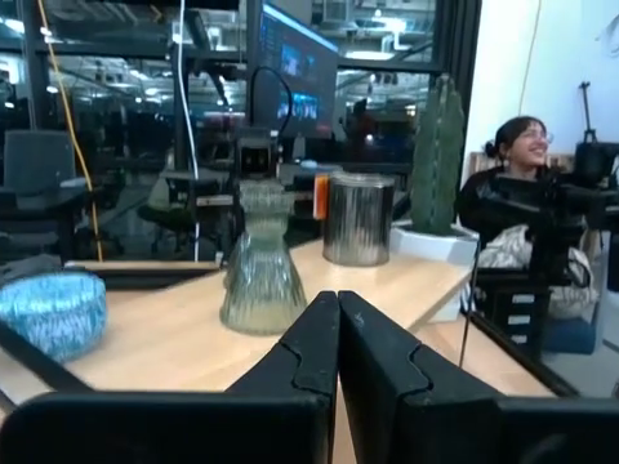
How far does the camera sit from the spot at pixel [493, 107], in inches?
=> 133
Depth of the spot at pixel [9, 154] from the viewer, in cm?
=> 256
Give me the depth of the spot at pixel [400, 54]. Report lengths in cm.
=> 354
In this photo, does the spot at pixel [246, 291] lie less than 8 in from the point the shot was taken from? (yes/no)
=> No
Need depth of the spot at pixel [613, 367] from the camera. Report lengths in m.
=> 2.26
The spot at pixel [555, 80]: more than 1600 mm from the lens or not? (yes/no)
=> Yes
